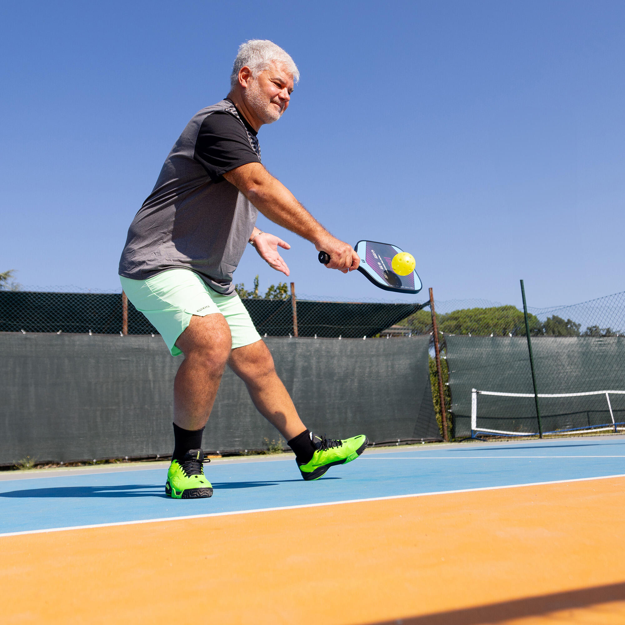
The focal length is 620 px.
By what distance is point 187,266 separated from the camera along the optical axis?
2539 millimetres

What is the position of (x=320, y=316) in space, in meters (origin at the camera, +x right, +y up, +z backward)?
(0.11, -0.06, -8.19)

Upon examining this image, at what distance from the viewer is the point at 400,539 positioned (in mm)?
1269

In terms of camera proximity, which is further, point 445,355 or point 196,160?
point 445,355

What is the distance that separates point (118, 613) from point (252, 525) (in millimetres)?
720

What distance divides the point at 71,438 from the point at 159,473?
2.47 m

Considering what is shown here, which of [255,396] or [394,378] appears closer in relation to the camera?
[255,396]

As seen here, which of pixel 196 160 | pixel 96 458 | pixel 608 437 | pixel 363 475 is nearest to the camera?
pixel 196 160

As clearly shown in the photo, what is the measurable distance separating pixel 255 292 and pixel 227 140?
1166 cm

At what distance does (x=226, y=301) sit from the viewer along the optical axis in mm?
2904

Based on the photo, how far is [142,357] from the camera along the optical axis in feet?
22.6

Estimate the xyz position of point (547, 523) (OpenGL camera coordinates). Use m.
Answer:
(0.52, -0.46, -1.36)

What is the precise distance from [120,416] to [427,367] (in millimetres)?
3977

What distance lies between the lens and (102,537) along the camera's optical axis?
150 centimetres

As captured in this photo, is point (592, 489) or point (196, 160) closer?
point (592, 489)

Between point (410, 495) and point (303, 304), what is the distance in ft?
19.6

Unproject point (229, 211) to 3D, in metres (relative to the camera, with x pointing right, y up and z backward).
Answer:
(-0.35, 0.43, -2.64)

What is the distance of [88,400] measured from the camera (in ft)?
21.4

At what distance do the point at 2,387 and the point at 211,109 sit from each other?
190 inches

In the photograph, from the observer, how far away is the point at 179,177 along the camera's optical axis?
8.34 ft

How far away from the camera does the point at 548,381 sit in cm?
907

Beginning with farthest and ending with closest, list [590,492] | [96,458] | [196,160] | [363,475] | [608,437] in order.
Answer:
[608,437] → [96,458] → [363,475] → [196,160] → [590,492]

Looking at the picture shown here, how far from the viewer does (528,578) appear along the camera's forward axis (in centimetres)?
92
